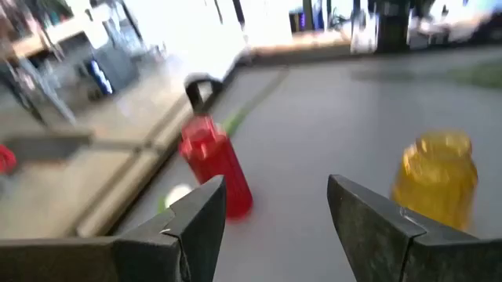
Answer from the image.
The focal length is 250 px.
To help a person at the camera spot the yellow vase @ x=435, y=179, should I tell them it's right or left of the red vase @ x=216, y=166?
right
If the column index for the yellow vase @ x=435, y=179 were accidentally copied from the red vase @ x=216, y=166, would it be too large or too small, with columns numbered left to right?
too small
